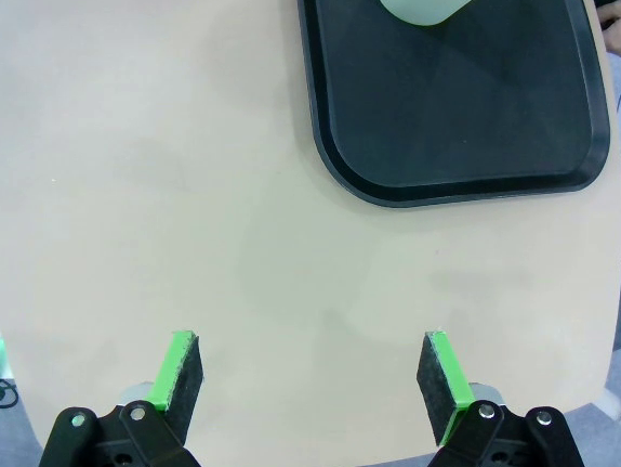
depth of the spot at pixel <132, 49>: 0.264 m
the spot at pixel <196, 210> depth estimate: 0.281 m
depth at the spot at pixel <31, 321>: 0.284 m
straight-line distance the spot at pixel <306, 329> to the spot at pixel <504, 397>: 0.201 m
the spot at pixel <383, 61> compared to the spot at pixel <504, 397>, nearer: The spot at pixel <383, 61>
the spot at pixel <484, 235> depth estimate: 0.293 m
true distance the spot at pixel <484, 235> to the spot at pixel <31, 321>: 0.398 m
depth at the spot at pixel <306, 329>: 0.296 m
